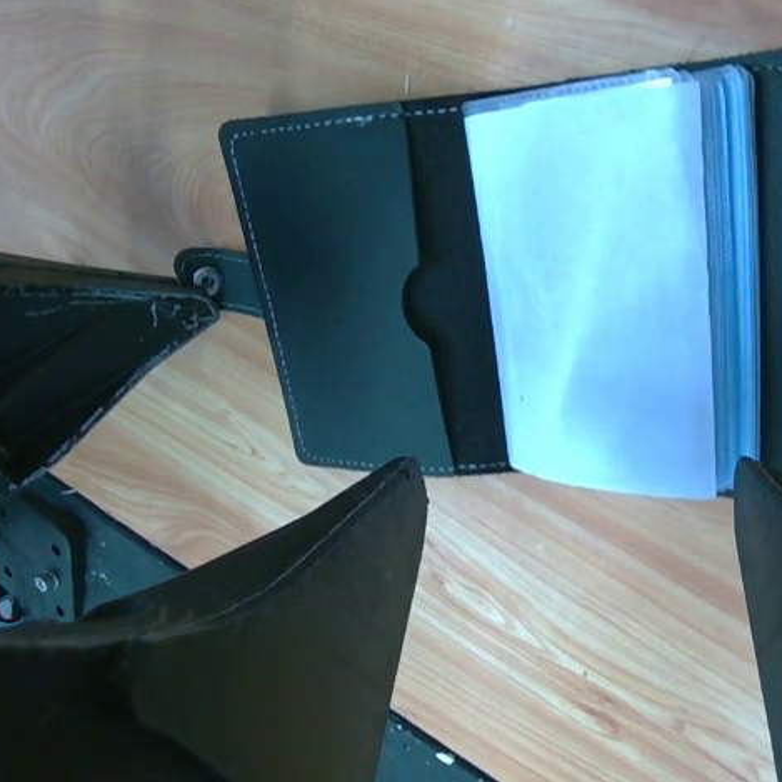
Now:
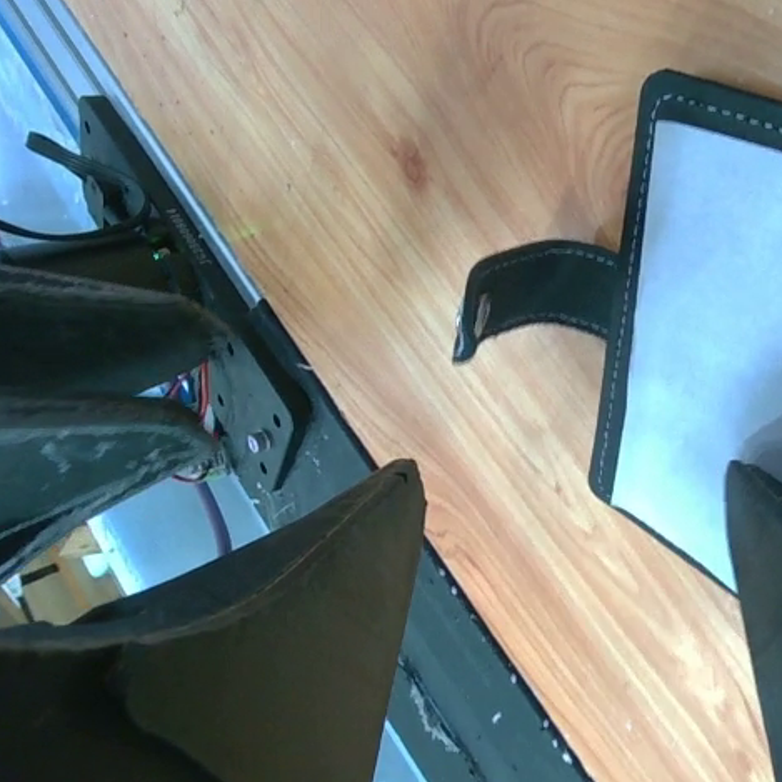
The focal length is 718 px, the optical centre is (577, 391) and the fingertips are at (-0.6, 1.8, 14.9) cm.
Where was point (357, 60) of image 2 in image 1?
[26, 222]
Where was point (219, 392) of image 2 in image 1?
[4, 565]
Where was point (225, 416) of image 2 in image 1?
[14, 583]
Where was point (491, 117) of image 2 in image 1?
[116, 212]
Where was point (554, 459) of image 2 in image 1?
[244, 431]
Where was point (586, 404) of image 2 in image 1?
[259, 383]
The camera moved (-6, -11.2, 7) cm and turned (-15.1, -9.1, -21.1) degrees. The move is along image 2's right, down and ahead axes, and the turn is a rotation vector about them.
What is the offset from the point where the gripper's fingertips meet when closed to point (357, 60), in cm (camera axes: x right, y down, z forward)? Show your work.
Match in image 1: (26, 222)
Lens distortion: small
Corrected for the turn = (26, 222) rotated by (15.1, 9.1, 21.1) degrees = (260, -146)
Disparity in y = -146 - 60 = -206 px
Pixels from centre = -146 - 391 = -537 px
Depth = (focal length × move down - pixels from centre × move ahead) / disparity = (718 × (-11.2) - (-537) × 7) / (-206) = (-8041.6 - (-3759)) / (-206) = -4282.6 / (-206) = 20.8 cm
Right of the camera = (x - centre x) × depth / focal length = (357 - 577) × 20.8 / 718 = -6.4 cm
Down from the camera = (y - centre y) × depth / focal length = (60 - 391) × 20.8 / 718 = -9.6 cm
Offset = (right, down, depth) - fingertips = (-6.4, -9.6, 20.8) - (-0.6, 1.8, 14.9) = (-5.8, -11.4, 5.9) cm
Between the fingers? no
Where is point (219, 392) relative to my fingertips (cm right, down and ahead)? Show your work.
Match in image 1: (4, 565)
Lens distortion: small
Corrected for the turn = (4, 565) rotated by (15.1, 9.1, 21.1) degrees = (177, 192)
Disparity in y = 192 - 392 = -200 px
Pixels from centre = 192 - 391 = -199 px
Depth = (focal length × move down - pixels from centre × move ahead) / disparity = (718 × (-11.2) - (-199) × 7) / (-200) = (-8041.6 - (-1393)) / (-200) = -6648.6 / (-200) = 33.2 cm
Right of the camera ≈ -16.7 cm
Down from the camera ≈ 0.1 cm
Offset = (right, down, depth) - fingertips = (-16.7, 0.1, 33.2) - (-0.6, 1.8, 14.9) = (-16.1, -1.7, 18.3) cm
Between the fingers? no
